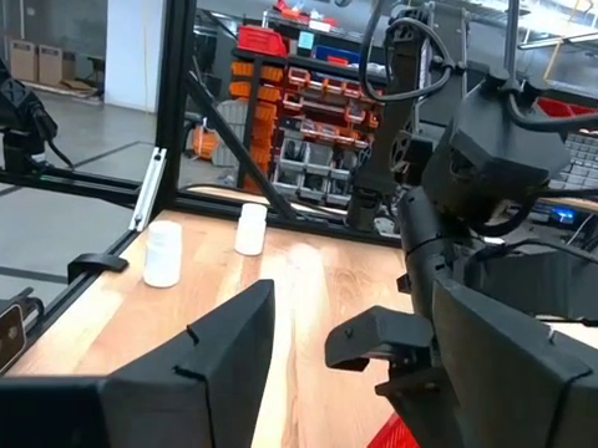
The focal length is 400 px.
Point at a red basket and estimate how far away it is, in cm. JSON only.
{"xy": [257, 39], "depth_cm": 239.1}
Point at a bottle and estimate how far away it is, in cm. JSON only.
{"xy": [163, 244], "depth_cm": 45.6}
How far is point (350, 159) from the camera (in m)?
2.391
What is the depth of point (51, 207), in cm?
268.9
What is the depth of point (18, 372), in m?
0.315
